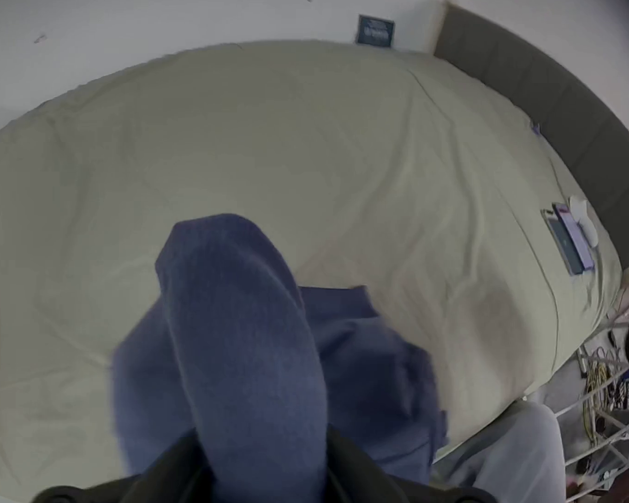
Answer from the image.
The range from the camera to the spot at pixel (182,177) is 0.287 metres.
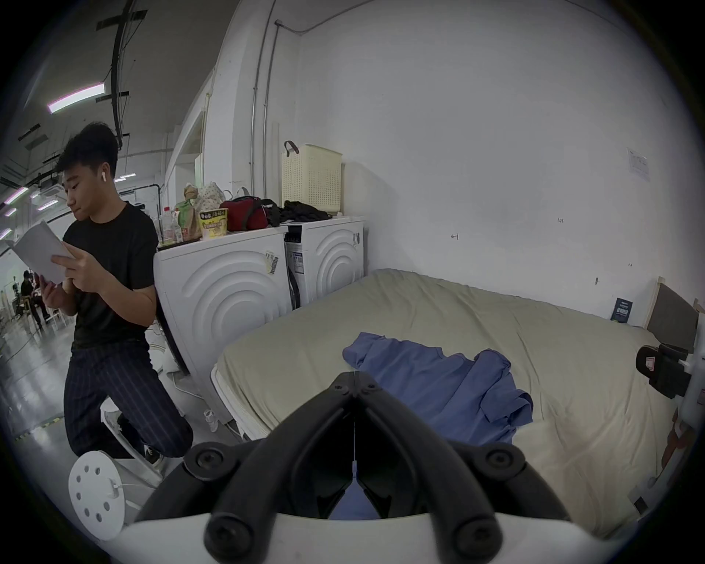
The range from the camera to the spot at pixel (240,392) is 0.454 metres.
